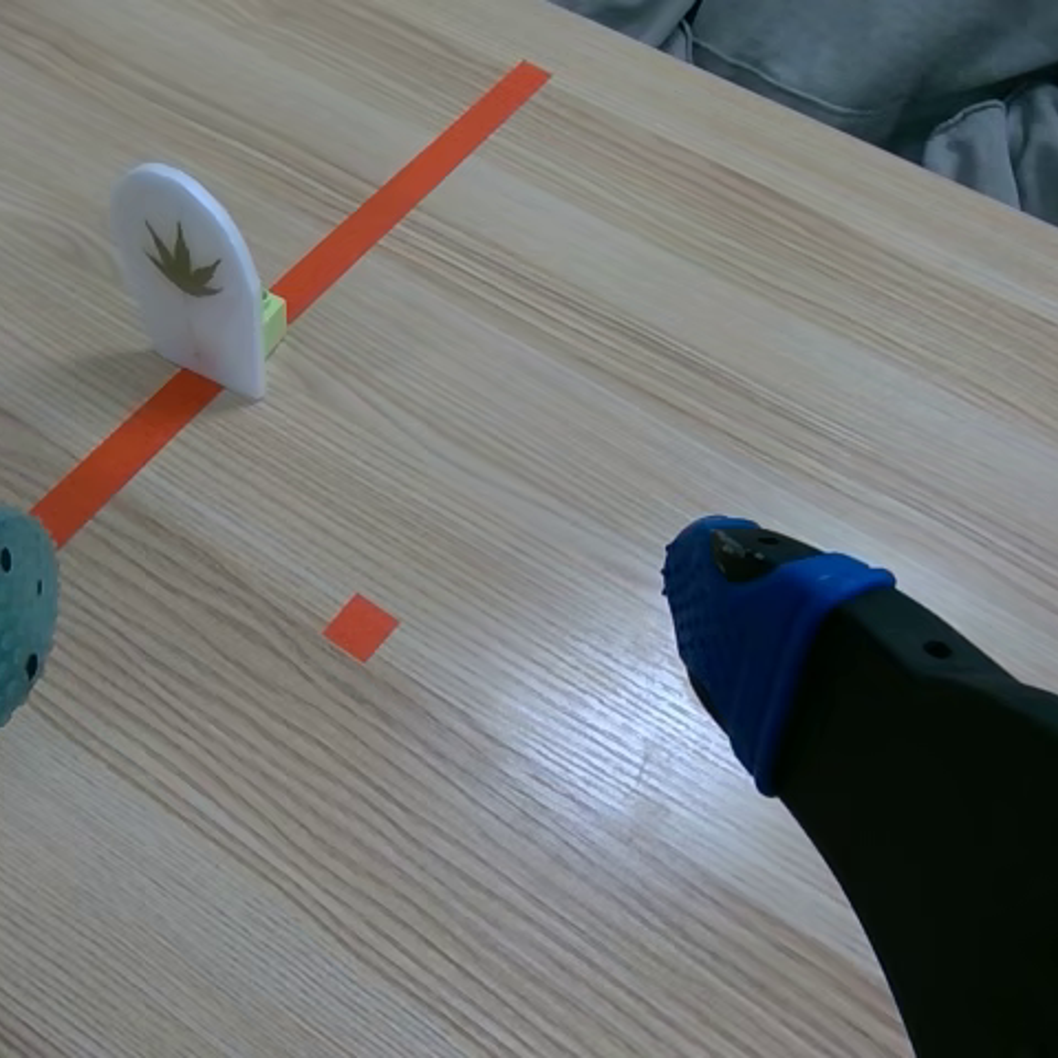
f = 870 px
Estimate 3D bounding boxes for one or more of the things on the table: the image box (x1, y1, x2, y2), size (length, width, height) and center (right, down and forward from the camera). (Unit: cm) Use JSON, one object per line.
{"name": "white rounded plastic plaque", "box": [112, 163, 267, 399], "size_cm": [5.6, 1.7, 8.9], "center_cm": [-12.4, -8.6, 30.8]}

